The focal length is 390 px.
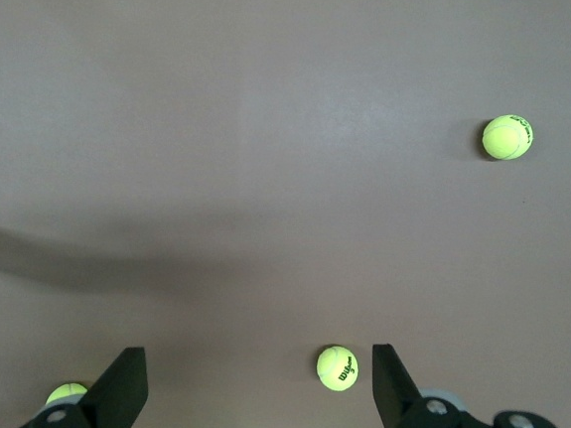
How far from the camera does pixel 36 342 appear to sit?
672 millimetres

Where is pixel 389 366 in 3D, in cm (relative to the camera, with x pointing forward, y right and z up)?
(12.9, 3.5, -5.1)

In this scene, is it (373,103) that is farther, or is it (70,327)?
(70,327)

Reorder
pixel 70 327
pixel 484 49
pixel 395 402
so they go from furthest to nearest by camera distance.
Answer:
pixel 70 327 → pixel 484 49 → pixel 395 402

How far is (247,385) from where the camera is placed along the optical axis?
26.84 inches

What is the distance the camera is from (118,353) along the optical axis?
67.4 cm

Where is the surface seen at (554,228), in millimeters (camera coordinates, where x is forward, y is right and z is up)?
(632, 446, -25)

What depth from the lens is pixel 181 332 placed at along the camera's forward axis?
668mm

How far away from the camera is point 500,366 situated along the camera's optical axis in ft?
2.202

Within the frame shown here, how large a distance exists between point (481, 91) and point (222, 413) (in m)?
0.700

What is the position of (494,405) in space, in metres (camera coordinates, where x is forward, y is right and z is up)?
(0.683, 0.373, -0.343)

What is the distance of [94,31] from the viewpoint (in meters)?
0.590

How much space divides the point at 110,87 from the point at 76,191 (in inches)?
7.00

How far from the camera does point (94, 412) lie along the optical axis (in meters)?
0.113

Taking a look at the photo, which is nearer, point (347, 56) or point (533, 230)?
point (347, 56)

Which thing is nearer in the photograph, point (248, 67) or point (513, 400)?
point (248, 67)

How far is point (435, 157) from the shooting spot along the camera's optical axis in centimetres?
61.7

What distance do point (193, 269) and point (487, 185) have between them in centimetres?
50.6

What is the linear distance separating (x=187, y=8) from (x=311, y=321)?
0.543 m

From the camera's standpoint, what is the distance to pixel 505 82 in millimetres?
596

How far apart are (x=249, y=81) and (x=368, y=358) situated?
50.8cm

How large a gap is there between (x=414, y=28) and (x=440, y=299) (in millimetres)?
442

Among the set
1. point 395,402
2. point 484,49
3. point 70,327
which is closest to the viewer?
point 395,402
